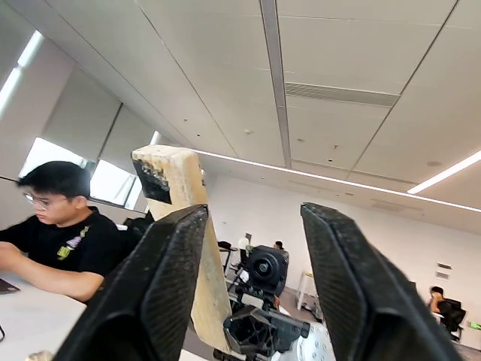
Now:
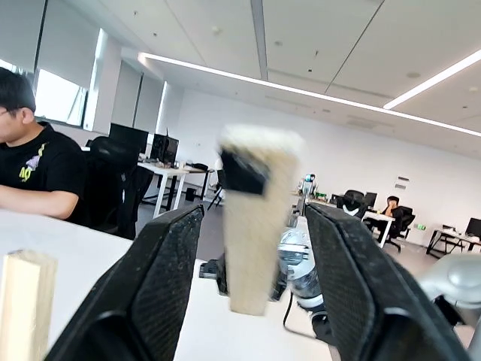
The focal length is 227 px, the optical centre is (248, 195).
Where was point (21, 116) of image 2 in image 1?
[76, 203]
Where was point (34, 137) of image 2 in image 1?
[82, 220]
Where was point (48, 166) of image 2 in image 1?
[85, 247]
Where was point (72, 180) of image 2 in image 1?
[102, 261]
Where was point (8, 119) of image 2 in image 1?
[65, 205]
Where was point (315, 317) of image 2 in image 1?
out of view
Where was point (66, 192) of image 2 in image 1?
[93, 274]
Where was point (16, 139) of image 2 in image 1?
[66, 221]
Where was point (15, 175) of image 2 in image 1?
[54, 253]
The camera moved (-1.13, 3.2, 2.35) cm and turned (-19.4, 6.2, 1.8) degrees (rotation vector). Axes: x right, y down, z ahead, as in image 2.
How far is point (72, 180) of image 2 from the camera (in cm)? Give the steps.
Match in image 1: (102, 261)
Lens distortion: small
Corrected for the turn = (102, 261) rotated by (19.4, -6.2, -1.8) degrees = (73, 189)
Shift in y = 189 − 180 = 9 px, too small to triangulate
Depth by eye ≈ 88.5 cm
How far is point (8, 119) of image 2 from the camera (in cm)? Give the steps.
Match in image 1: (65, 205)
Lens distortion: small
Corrected for the turn = (65, 205) rotated by (19.4, -6.2, -1.8) degrees = (10, 130)
Shift in y = 130 − 119 = 11 px
Pixels from centre = 130 − 195 = -65 px
Depth = (focal length × move down − pixels from centre × move ahead) / shift = (227 × 3.2 − (-65) × 2.35) / 11 = (726.4 − (-152.75)) / 11 = 879.15 / 11 = 79.9 cm
